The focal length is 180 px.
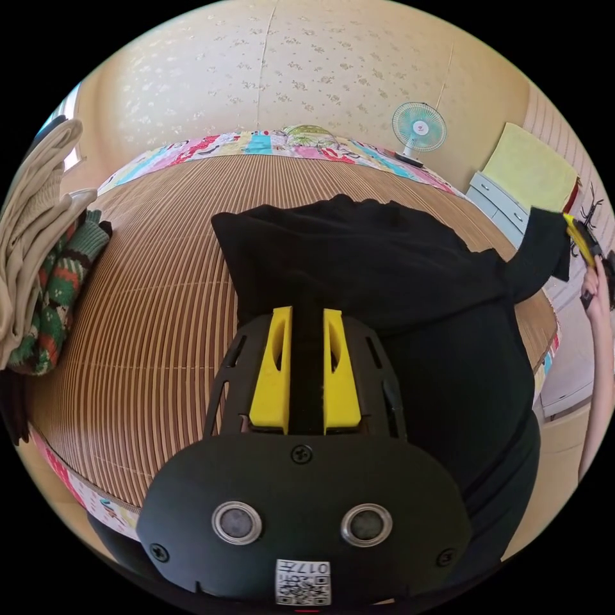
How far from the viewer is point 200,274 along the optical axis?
0.206 m

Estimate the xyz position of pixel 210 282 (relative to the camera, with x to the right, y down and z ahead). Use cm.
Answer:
(-12.4, -3.9, 20.2)

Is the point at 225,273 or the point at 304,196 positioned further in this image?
the point at 304,196

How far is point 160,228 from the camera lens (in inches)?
9.62

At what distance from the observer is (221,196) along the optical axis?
0.318 m

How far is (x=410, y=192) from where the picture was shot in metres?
0.532

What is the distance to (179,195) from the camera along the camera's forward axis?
0.314 metres

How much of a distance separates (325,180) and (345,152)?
0.634 metres

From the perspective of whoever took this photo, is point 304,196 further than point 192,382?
Yes

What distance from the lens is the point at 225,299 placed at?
19.4 cm

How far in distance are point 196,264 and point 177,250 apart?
0.055 meters

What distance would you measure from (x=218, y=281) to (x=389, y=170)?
0.942 meters

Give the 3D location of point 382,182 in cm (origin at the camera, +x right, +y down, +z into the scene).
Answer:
(26.2, -47.3, 52.4)

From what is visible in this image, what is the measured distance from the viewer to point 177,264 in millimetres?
207

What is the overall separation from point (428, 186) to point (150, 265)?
1.118 metres

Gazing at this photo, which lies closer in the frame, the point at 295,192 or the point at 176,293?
the point at 176,293

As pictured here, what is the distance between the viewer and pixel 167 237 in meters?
0.235

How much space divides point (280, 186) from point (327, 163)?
1.135ft

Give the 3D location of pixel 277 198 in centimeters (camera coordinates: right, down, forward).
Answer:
(-7.2, -24.8, 34.0)

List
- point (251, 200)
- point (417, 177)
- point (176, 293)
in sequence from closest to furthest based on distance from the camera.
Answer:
point (176, 293) → point (251, 200) → point (417, 177)

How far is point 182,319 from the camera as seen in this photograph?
0.172m

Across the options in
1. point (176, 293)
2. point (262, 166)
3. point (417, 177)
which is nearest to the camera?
point (176, 293)

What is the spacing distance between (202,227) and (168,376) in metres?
0.243
